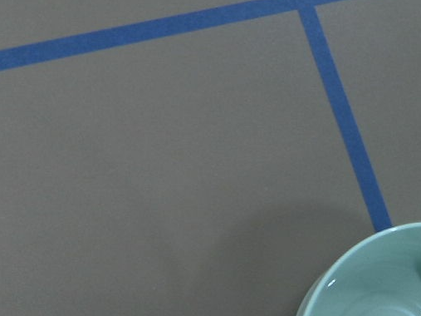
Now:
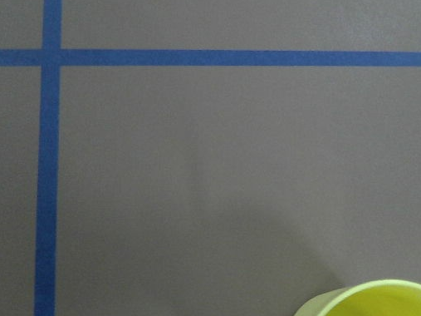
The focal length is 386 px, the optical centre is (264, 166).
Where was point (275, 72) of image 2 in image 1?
out of view
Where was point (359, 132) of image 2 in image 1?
out of view
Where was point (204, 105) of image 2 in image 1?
[414, 27]
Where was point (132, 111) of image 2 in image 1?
[364, 44]
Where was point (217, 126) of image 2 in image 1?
out of view
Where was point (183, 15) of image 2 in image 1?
out of view
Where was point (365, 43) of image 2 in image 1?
out of view
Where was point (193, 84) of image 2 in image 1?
[402, 8]
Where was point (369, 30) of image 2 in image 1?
out of view
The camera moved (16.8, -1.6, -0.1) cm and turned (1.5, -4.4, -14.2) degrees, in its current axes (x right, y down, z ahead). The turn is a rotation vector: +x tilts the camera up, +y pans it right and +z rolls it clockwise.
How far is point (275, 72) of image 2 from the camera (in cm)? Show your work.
In image 1: out of view, so can't triangulate
Depth by eye ≈ 24.9 cm
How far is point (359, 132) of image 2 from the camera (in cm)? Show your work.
In image 1: out of view, so can't triangulate
Depth by eye ≈ 24.9 cm
